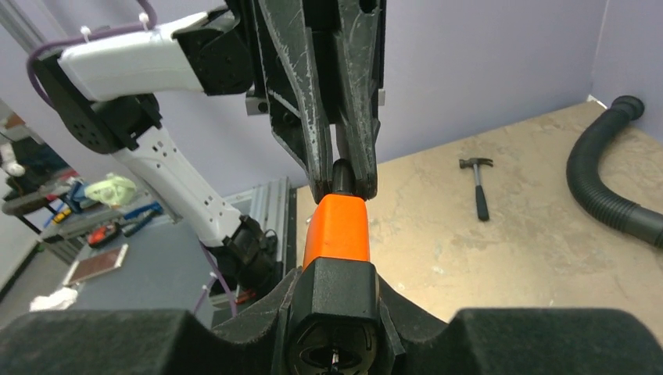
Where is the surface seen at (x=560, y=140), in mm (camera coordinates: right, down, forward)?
(454, -105, 686)

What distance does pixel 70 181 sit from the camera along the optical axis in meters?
1.381

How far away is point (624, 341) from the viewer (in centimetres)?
3.1

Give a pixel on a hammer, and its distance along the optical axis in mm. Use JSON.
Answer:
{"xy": [478, 188], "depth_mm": 645}

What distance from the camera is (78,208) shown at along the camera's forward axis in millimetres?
1159

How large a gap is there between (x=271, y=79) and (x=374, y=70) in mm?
53

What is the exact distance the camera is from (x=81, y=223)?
1.105 meters

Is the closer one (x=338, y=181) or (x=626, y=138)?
(x=338, y=181)

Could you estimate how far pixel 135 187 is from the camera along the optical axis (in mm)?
963

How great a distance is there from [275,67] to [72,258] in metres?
1.372

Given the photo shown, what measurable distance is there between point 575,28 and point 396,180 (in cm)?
47.0

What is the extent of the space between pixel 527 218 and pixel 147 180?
60.0cm

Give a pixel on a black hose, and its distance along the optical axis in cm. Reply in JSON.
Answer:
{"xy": [600, 201], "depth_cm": 51.7}

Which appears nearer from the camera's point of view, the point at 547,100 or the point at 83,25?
the point at 83,25

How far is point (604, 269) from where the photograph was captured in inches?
18.73

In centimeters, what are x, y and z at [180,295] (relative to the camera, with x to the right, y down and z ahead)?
(-31.5, 21.0, 67.9)

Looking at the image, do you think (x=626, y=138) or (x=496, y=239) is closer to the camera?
(x=496, y=239)

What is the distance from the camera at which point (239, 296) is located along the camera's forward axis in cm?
62.3

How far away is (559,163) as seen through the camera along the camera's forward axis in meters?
0.643
